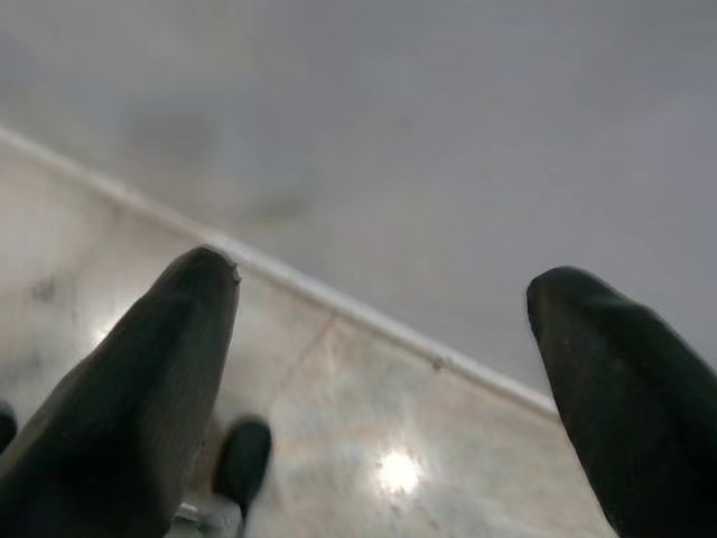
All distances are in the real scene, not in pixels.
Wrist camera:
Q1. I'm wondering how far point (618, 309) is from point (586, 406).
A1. It comes to 1.7 cm.

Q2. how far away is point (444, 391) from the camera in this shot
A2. Close to 68.9 cm.

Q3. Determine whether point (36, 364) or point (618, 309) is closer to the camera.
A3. point (618, 309)

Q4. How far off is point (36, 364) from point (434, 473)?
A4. Close to 60.1 cm.

